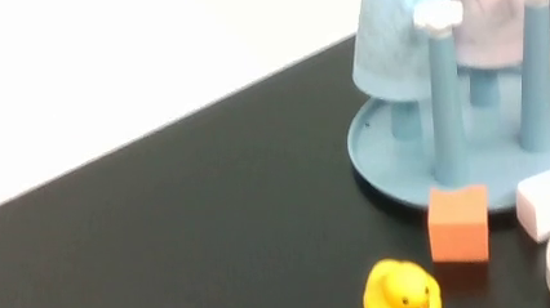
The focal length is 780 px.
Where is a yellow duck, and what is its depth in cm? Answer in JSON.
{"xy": [402, 297], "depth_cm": 48.8}
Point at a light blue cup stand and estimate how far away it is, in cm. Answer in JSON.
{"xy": [491, 129], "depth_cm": 66.5}
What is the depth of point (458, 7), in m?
0.545
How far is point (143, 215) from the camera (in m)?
0.644
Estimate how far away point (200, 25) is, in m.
0.740
